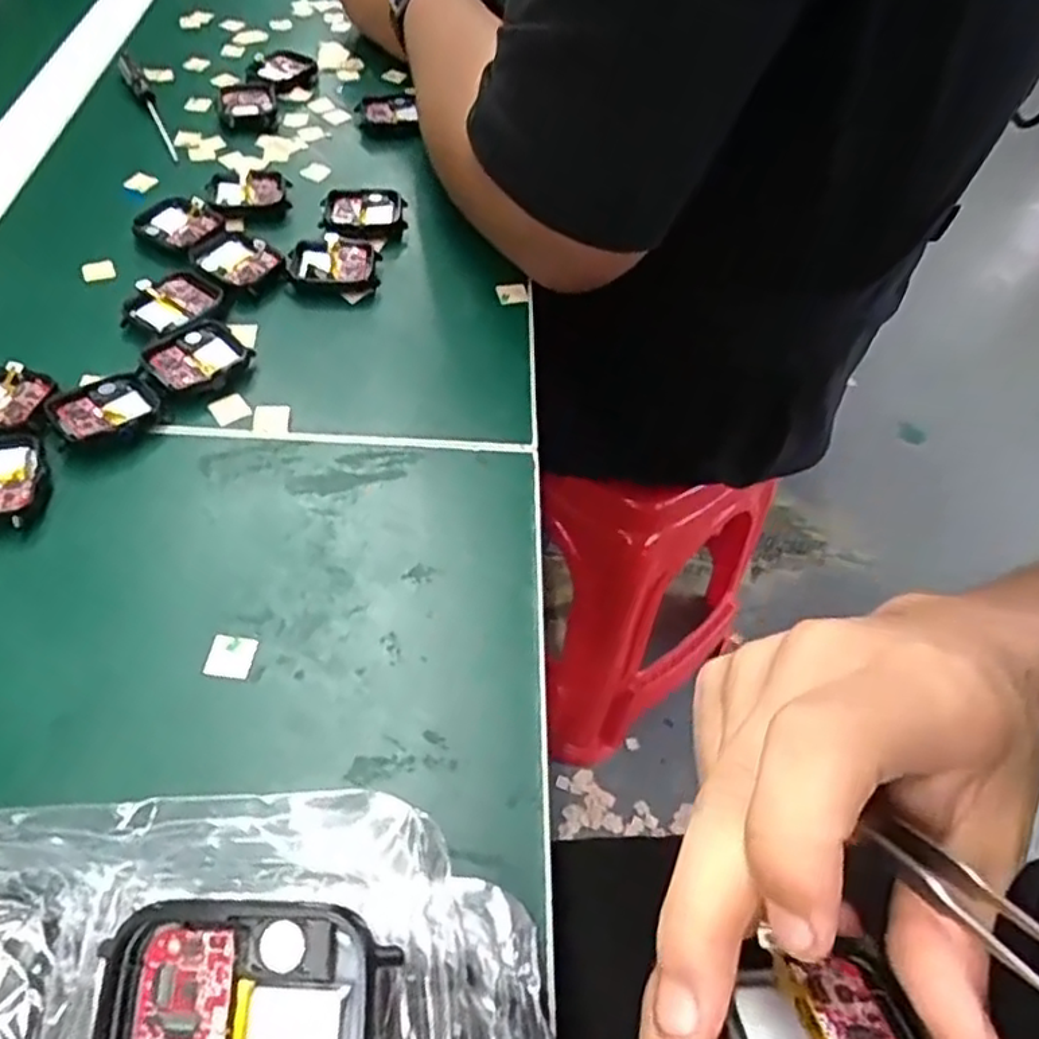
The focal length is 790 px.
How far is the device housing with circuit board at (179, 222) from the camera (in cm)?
43.4
